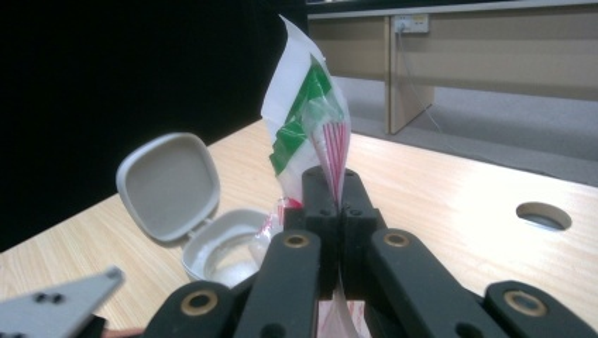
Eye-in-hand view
width of the white lid at (167, 176) in scene (centimeters): 8
